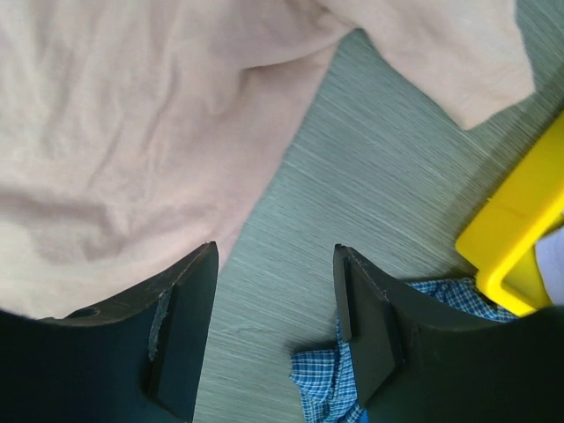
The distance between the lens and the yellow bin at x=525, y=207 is 0.252 m.
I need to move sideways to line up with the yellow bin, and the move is 0.181 m right.
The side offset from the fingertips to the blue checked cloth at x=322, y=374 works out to 0.036 m right.
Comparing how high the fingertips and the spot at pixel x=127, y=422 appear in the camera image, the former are higher.
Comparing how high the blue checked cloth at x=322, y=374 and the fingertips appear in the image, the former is lower.
